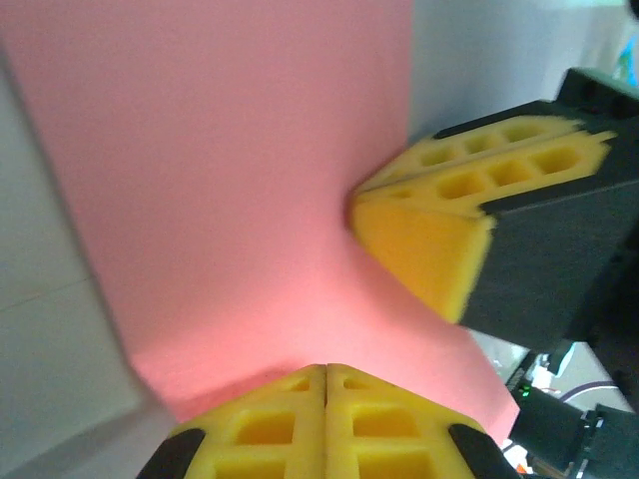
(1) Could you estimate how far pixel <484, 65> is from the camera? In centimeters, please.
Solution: 15.4 centimeters
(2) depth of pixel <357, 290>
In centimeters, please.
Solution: 13.6 centimeters
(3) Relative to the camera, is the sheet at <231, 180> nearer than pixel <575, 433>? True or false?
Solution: true
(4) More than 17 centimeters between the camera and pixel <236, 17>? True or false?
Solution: false
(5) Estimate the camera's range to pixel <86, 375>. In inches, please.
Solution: 2.9 inches
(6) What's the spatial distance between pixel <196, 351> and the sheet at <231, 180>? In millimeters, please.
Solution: 41 millimeters
